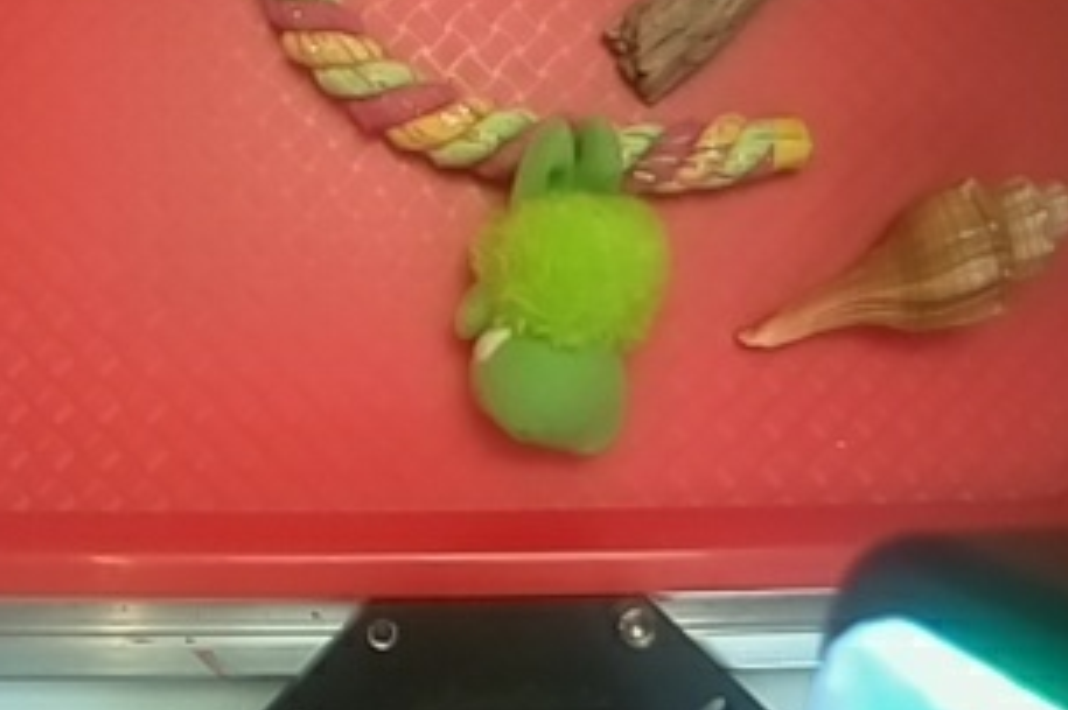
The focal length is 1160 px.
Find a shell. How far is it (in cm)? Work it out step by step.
Pixel: (943, 257)
Endpoints: (886, 231), (958, 326)
Size in the image = sqrt((958 - 886)^2 + (326 - 231)^2) = 119 px
Actual size: about 2.8 cm
Distance = focal length * actual size / size in the image = 1160 * 2.8 / 119 = 27.3 cm
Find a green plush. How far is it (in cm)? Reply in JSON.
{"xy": [562, 302], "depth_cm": 25.6}
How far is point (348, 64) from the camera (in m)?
0.282
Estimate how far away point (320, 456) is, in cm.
28.4
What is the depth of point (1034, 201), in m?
0.267
